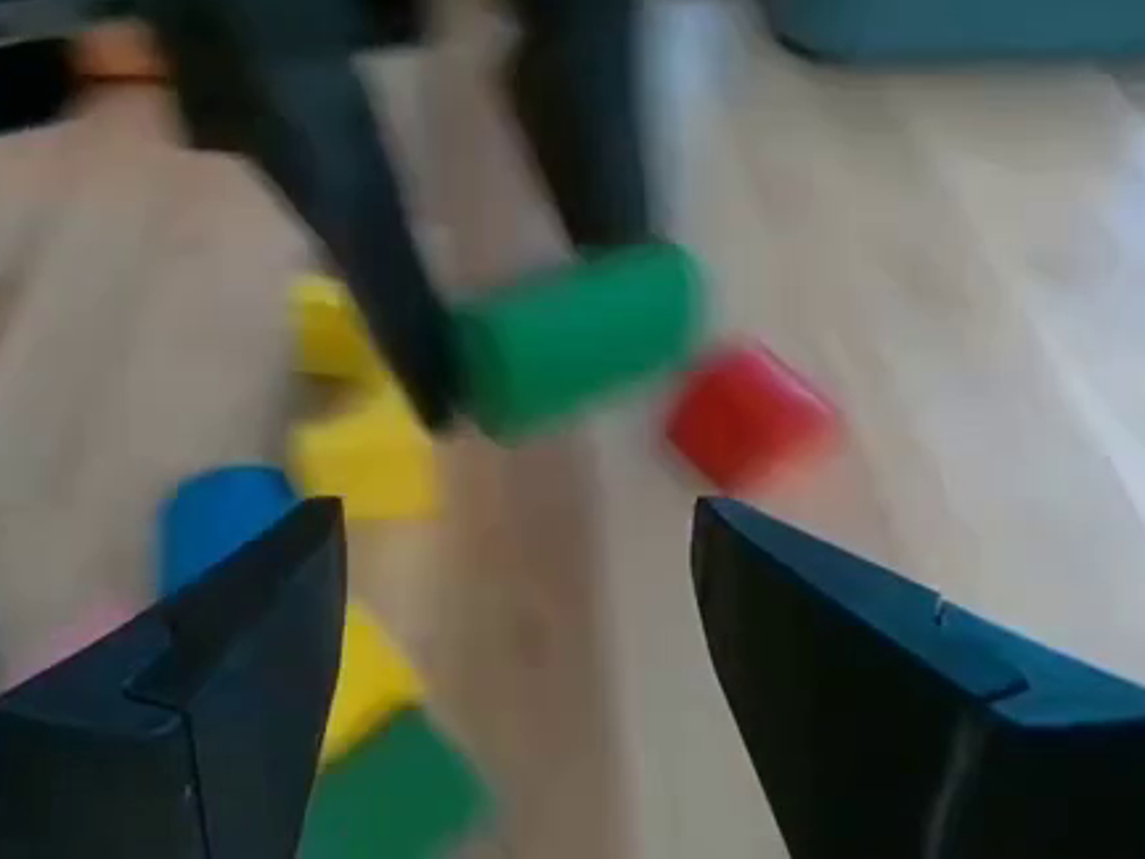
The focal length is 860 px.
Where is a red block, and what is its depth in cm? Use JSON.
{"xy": [754, 422], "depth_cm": 21.5}
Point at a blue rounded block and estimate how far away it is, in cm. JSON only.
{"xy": [229, 502], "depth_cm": 19.6}
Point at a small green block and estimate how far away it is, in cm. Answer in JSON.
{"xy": [398, 804], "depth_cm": 15.9}
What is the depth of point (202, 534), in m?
0.192
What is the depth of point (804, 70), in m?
0.354
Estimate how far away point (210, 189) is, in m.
0.309
